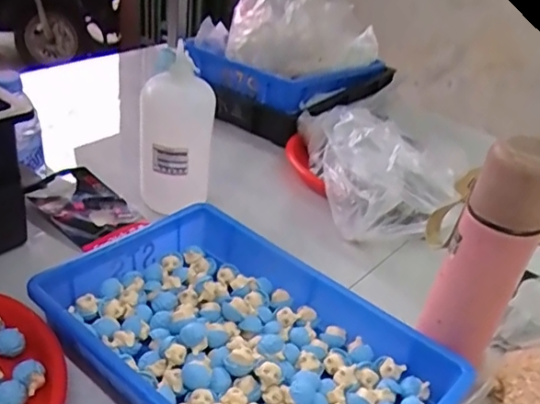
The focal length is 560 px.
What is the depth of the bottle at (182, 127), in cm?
72.7
